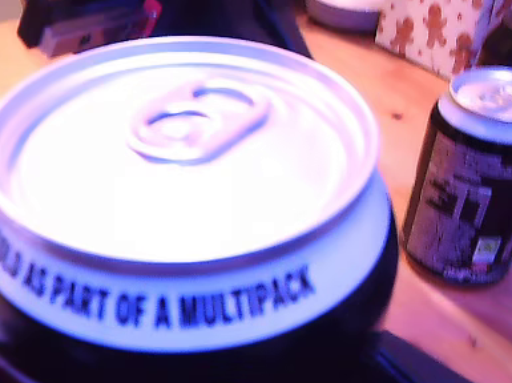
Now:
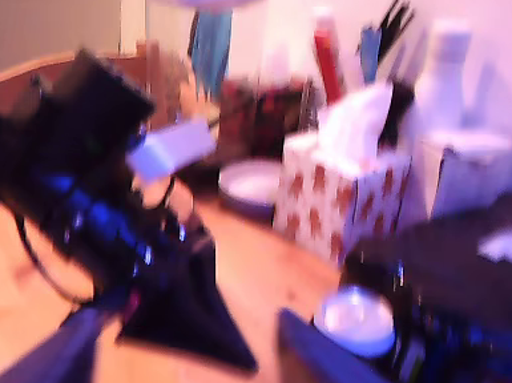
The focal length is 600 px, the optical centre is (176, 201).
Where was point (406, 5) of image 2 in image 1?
out of view
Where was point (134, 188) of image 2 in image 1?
out of view
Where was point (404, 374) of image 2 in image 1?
out of view
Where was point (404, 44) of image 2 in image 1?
out of view
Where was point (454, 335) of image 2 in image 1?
out of view
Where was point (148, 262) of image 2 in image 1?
out of view
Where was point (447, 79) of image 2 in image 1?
out of view
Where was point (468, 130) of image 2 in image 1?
out of view
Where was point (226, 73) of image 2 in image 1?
out of view
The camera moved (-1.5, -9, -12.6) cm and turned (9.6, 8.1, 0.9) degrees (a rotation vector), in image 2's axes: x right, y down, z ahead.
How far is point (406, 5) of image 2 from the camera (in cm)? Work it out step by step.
In image 1: out of view, so can't triangulate
Estimated depth ~ 72.8 cm
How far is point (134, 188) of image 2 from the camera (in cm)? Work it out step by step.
In image 1: out of view, so can't triangulate
Estimated depth ~ 39.6 cm
